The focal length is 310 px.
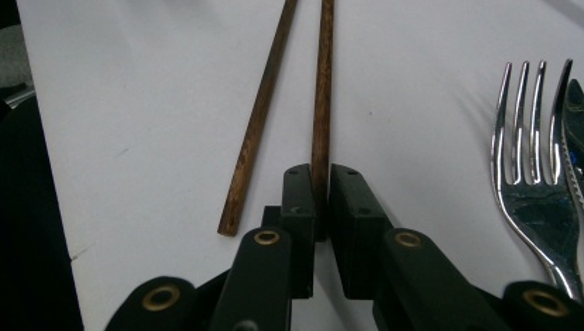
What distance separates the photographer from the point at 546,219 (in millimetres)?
100

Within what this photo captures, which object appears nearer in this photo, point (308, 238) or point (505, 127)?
point (308, 238)

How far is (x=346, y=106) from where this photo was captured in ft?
0.427

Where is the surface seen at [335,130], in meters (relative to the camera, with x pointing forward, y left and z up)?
(0.126, -0.018, 0.014)

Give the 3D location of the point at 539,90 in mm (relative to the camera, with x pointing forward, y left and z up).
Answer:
(123, -99, 30)

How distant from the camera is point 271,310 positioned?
4.6 centimetres

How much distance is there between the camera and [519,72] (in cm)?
12.8

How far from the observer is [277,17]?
0.515 feet

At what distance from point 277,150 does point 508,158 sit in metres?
0.087

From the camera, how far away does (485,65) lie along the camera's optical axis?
0.131 metres

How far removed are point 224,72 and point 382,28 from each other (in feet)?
0.256

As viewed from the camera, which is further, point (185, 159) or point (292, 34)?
point (292, 34)

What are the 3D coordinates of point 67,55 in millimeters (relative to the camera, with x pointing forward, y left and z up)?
(163, 121, 59)

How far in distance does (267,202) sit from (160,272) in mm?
46

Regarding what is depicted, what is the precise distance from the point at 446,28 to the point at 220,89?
10.8 centimetres

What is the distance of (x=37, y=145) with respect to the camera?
20.4 centimetres

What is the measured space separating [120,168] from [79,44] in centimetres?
8.8

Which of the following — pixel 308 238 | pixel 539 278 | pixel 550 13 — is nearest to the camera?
pixel 308 238

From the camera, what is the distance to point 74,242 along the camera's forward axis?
0.386 ft

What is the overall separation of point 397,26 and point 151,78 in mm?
121

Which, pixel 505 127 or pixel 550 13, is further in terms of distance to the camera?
pixel 550 13

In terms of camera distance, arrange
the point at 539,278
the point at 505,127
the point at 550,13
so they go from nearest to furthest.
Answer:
the point at 539,278
the point at 505,127
the point at 550,13

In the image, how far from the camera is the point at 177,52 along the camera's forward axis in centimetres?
15.5
